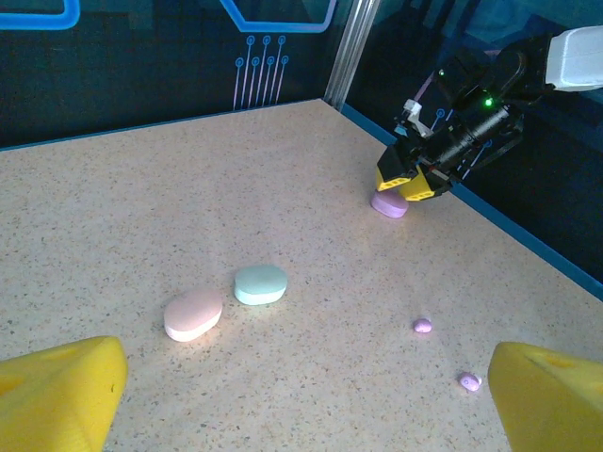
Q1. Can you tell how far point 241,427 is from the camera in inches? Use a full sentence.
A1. Point 241,427 appears at a camera distance of 12 in.

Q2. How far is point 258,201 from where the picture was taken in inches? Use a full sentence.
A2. The distance between the lens and point 258,201 is 21 in.

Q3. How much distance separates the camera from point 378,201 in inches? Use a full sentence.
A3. Point 378,201 is at a depth of 23 in.

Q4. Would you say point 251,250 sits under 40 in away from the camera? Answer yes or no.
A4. yes

